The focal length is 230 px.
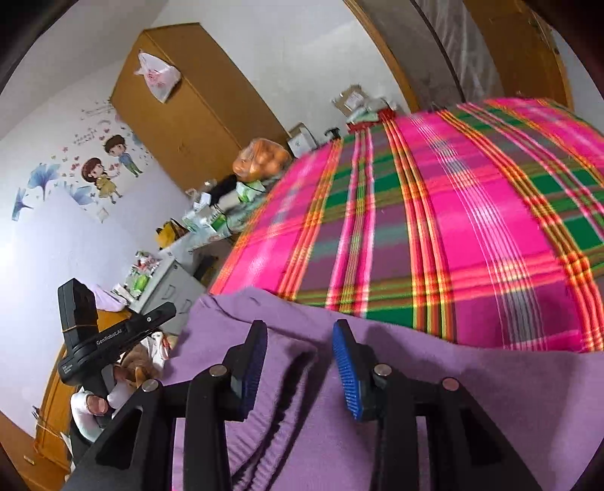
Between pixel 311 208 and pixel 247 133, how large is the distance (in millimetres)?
1282

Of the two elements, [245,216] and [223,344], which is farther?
[245,216]

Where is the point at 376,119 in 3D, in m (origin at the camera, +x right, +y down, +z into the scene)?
(0.440, -0.832, 1.076)

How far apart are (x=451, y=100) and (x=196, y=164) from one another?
6.435 ft

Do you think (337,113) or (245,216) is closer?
(245,216)

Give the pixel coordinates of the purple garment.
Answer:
(497,396)

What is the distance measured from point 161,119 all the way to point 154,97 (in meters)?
0.189

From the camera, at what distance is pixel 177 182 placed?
166.4cm

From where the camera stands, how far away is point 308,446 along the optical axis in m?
0.111

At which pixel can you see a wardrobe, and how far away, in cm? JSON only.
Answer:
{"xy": [181, 113], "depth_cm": 111.6}

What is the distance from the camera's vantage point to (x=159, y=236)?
1379mm

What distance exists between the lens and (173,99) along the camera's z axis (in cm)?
103.0

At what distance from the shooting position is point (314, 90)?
129.0 centimetres

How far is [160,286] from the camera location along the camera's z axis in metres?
1.159

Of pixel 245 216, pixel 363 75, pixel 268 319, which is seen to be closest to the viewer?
pixel 268 319

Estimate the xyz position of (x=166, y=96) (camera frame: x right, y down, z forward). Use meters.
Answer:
(-0.833, -1.059, 0.981)

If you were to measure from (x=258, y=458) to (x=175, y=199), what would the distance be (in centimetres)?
200.0

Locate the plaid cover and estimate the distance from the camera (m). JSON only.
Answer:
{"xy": [453, 226], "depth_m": 0.172}

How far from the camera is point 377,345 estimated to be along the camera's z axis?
0.443 ft

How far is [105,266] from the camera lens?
3.915 feet
